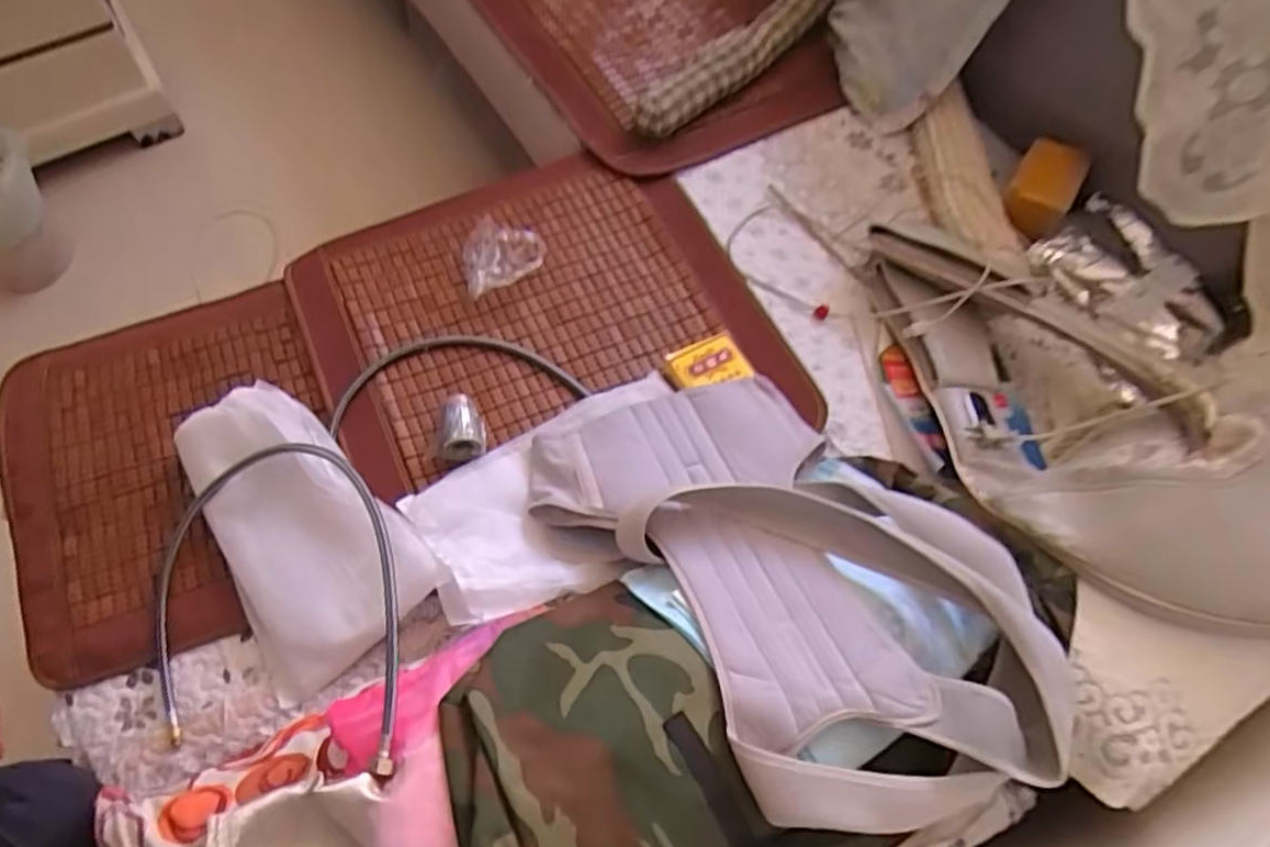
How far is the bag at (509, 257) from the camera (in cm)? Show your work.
Edge pixels: (461, 257), (545, 257)
Physical size ~ 11.5 cm
Apparent size = 545 - 461 = 84 px
Focal length ~ 740 px
Distance = focal length * physical size / apparent size = 740 * 11.5 / 84 = 101.3 cm
